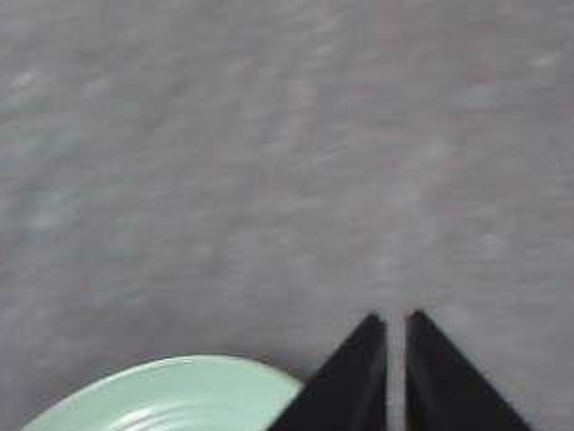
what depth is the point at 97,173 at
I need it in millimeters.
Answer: 558 mm
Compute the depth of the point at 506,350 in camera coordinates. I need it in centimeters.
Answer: 36.2 cm
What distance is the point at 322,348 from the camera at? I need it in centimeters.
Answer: 40.2 cm
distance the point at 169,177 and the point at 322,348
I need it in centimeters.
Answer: 17.6 cm
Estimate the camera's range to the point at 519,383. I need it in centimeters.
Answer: 35.0 cm
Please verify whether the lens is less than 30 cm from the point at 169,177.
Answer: no
